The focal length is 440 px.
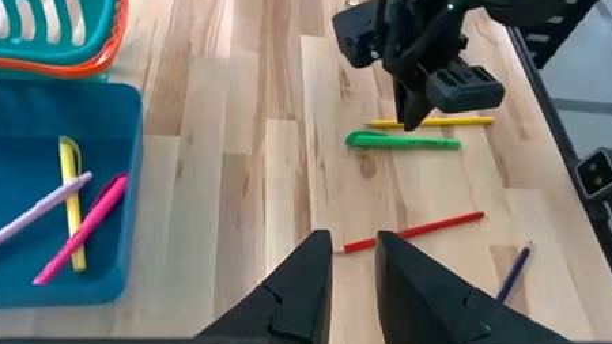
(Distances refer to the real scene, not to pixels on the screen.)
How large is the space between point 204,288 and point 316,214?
12.7 centimetres

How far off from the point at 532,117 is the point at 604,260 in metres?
0.198

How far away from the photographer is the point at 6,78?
37.8 centimetres

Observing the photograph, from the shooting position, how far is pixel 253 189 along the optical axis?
442 millimetres

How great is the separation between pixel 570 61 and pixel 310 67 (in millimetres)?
2118

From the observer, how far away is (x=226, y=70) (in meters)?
0.526

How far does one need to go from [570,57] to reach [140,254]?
2403mm

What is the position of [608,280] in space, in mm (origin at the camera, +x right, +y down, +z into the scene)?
(318, 114, 449)

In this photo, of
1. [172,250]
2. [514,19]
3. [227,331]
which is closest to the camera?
[227,331]

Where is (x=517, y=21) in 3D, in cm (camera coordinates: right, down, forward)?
(16.7, -11.9, 34.2)

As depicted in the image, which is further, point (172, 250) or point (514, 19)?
point (172, 250)

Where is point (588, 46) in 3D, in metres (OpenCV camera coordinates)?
(1.481, -0.657, 2.255)

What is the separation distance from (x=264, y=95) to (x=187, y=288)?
23.7 cm

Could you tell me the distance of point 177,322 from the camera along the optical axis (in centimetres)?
36.3

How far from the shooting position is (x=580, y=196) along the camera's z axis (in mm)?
502

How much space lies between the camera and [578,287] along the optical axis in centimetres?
43.9

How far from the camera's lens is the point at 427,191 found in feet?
1.558

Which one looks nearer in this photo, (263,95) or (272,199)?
(272,199)

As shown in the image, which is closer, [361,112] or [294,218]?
[294,218]

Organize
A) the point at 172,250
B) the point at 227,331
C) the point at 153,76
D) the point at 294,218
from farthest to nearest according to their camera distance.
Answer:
the point at 153,76
the point at 294,218
the point at 172,250
the point at 227,331

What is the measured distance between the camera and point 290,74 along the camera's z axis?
0.538 metres

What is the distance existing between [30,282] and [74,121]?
6.02 inches

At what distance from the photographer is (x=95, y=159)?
430 mm
